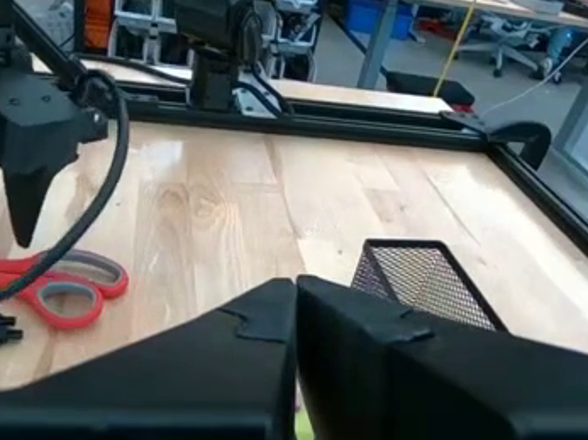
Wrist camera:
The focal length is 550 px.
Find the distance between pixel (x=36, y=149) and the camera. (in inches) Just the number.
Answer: 11.4
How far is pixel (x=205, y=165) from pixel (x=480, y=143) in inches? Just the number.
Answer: 14.9
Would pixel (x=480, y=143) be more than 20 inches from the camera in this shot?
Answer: Yes.
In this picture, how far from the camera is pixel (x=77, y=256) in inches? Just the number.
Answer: 15.9
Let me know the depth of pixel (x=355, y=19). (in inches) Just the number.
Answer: 139.6
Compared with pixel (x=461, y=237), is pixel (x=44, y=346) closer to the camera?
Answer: Yes.
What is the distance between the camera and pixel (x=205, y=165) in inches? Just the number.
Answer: 22.6
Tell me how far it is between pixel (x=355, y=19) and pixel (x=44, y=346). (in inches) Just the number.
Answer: 139.0
